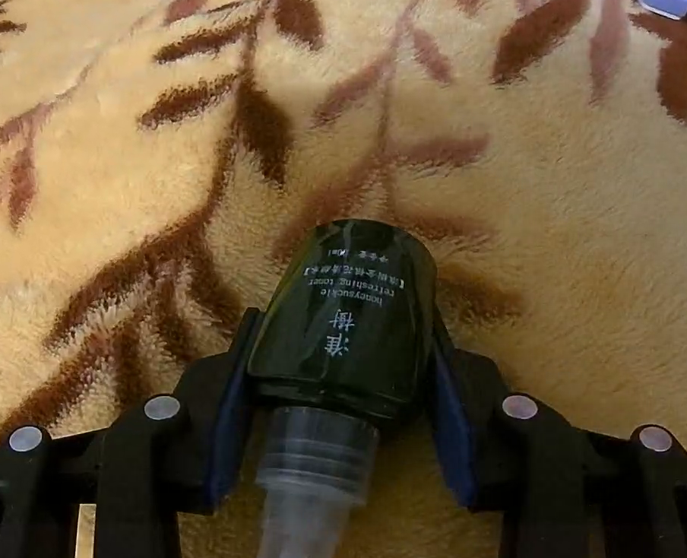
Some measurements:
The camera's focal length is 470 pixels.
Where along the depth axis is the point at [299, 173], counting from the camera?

14.2 cm

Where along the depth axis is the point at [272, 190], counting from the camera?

14.0 cm

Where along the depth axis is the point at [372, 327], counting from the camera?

9.4 cm

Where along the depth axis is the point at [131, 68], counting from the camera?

17.1 cm

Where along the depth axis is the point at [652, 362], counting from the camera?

10.0 cm

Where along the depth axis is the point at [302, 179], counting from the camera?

14.1 cm

